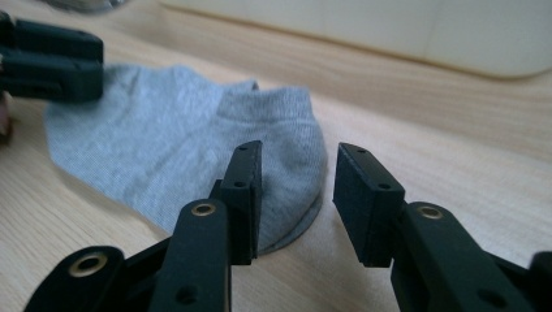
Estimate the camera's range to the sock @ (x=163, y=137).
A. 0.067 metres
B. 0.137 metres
B
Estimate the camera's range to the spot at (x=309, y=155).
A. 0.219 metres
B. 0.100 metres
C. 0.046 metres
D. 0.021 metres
B
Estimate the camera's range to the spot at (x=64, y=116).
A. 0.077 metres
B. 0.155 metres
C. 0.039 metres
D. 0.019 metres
B
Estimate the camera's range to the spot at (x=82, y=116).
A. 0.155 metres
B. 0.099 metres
A
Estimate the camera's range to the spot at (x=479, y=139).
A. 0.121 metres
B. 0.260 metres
A
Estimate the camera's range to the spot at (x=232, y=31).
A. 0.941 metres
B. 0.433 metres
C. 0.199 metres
C
